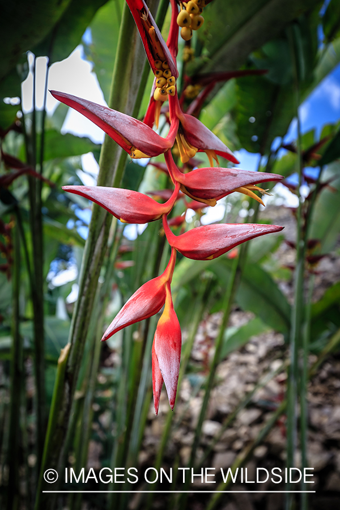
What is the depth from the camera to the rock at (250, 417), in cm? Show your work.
Opposite edges: (237, 415), (260, 414)
Actual span across the view ≈ 10.9 cm
Span in pixels = √((260 - 237)² + (415 - 414)²) = 23 px
Focal length ≈ 290 px
Depth = focal length × actual span / span in pixels = 290 × 10.9 / 23 = 137.4 cm
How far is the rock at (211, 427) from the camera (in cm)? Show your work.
Opposite edges: (202, 428), (221, 428)
Actual span across the view ≈ 8.8 cm
Span in pixels = 221 - 202 = 19 px
Depth = focal length × actual span / span in pixels = 290 × 8.8 / 19 = 134.3 cm
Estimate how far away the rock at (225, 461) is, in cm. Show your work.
Opposite edges: (212, 460), (234, 460)
Actual span across the view ≈ 8.7 cm
Span in pixels = 234 - 212 = 22 px
Depth = focal length × actual span / span in pixels = 290 × 8.7 / 22 = 114.7 cm
